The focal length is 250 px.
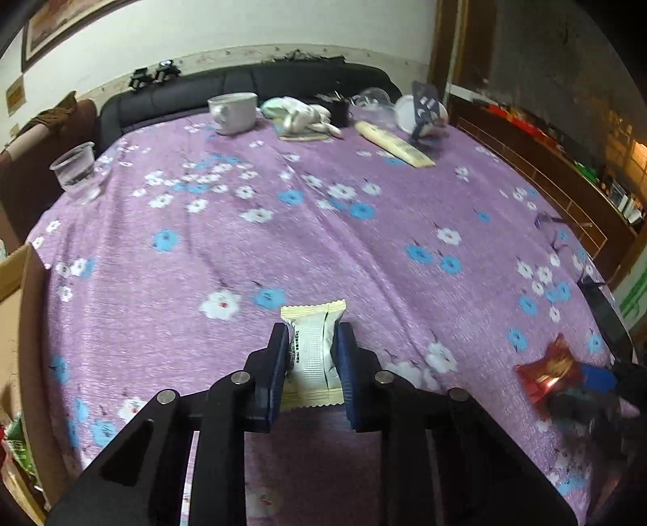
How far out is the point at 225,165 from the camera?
28.5cm

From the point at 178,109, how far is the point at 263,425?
1.458 m

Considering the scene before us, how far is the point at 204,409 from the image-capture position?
61 millimetres

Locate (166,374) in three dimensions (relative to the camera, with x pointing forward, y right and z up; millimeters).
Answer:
(117, -83, -63)

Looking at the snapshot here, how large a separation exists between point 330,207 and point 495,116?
1.134m

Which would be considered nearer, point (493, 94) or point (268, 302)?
point (268, 302)

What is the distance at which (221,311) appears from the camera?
0.151 m

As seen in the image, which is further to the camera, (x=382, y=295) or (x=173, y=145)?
(x=173, y=145)

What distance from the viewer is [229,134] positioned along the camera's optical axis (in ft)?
1.223

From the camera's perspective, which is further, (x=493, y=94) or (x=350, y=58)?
(x=350, y=58)

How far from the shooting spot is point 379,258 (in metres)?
0.190

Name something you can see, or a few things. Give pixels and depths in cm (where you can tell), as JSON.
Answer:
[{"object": "long cream packet", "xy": [394, 144], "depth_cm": 33.3}, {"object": "white mug", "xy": [234, 113], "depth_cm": 34.4}, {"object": "plastic cup", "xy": [75, 170]}, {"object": "red foil snack", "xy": [547, 374]}, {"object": "phone stand", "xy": [425, 105], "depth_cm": 32.5}, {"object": "purple flowered tablecloth", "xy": [323, 226], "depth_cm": 20.9}]

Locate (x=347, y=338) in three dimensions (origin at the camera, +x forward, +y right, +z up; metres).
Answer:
(0.104, 0.016, -0.032)

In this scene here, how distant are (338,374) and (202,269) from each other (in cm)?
12.5

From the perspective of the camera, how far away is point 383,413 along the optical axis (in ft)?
0.212

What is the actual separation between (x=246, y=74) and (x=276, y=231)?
4.374 feet

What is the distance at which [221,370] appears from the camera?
12.5cm

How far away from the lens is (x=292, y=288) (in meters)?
0.167
